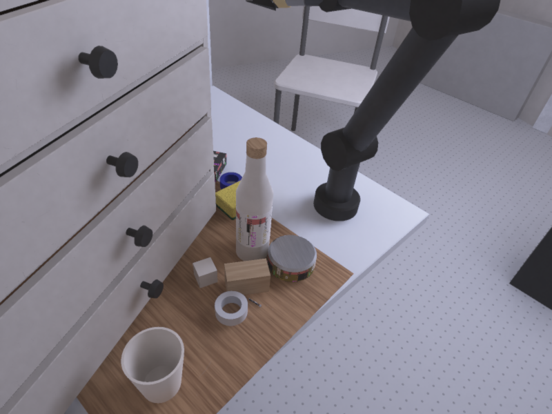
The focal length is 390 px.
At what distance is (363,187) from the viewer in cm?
87.9

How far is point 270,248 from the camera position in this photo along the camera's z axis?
0.68m

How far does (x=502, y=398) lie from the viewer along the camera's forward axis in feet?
4.13

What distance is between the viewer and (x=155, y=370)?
0.54 meters

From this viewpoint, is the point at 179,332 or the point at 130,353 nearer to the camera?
the point at 130,353

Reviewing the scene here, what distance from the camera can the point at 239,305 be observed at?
0.62 metres

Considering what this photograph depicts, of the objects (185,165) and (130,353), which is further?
(185,165)

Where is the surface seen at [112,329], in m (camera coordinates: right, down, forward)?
(-0.222, 0.166, 0.530)

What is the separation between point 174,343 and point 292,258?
0.788 ft

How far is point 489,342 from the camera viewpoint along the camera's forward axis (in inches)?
55.38

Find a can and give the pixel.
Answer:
[291, 258]

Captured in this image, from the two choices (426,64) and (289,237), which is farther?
(289,237)

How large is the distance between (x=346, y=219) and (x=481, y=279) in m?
1.13

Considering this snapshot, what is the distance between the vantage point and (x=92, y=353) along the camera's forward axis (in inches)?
19.77

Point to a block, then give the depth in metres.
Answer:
[248,277], 0.618 metres

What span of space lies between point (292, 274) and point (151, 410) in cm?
28.1

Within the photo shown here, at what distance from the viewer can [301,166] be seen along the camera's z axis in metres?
0.92

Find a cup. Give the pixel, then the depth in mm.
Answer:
(154, 363), 536 mm

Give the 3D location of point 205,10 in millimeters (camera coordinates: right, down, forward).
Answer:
(-94, -260, 518)

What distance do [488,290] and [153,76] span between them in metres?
1.53
